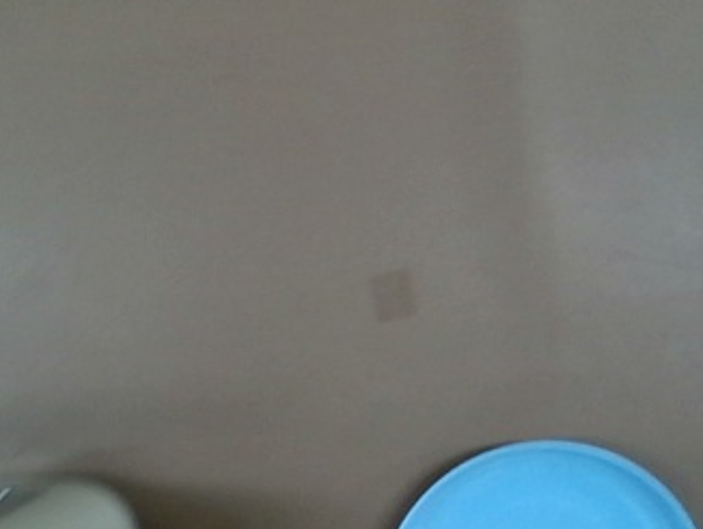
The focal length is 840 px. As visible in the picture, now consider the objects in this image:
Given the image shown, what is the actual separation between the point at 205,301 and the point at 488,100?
21.1cm

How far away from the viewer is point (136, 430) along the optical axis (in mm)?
518

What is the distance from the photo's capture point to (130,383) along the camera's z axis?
520 mm

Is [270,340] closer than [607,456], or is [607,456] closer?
[607,456]

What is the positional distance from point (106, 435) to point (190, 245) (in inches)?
5.16

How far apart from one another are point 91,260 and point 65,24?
0.14m

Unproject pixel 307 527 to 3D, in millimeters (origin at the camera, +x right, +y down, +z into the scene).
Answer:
(-28, 165, 511)

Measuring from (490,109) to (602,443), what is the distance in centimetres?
21.5

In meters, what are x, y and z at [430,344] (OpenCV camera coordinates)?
(0.048, 0.050, 0.513)

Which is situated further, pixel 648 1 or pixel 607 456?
pixel 648 1

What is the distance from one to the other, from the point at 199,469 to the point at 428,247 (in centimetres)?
19.9

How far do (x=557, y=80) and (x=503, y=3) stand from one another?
0.06 metres

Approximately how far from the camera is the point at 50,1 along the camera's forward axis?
53.2cm

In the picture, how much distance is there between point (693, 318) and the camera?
50.6 cm

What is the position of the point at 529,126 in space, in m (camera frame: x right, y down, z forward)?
(0.107, -0.082, 0.515)

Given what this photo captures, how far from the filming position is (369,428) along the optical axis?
51.2 cm

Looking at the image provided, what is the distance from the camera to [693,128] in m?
0.51

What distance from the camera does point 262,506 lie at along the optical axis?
1.682 feet

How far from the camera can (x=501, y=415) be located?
0.51 m

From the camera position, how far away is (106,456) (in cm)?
51.8
